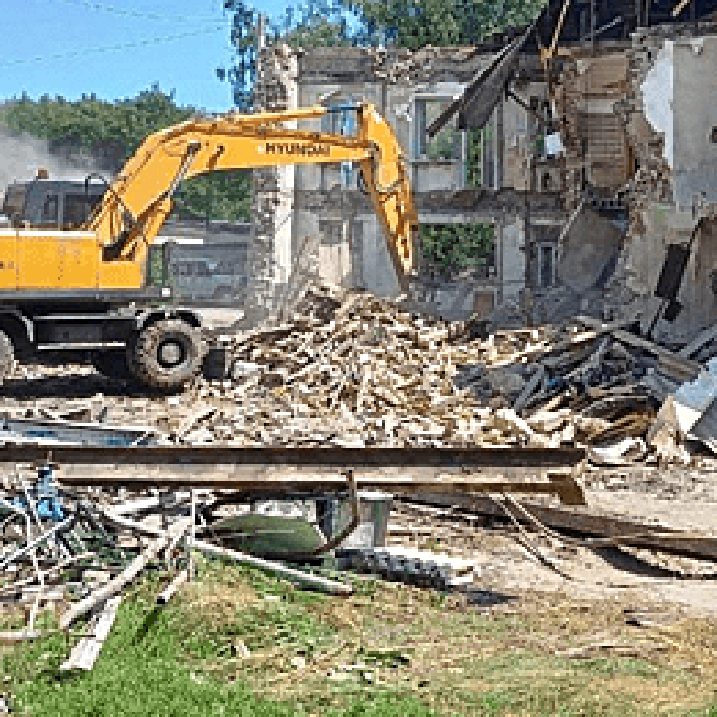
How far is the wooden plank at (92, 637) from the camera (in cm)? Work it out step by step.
Edge pixels: (120, 596), (72, 673)
Real span ≈ 42.0 cm
Apparent span = sqrt((120 - 72)^2 + (673 - 596)^2) = 91 px
Focal length ≈ 1230 px
Distance from the camera = focal length * real span / apparent span = 1230 * 42.0 / 91 = 567.7 cm
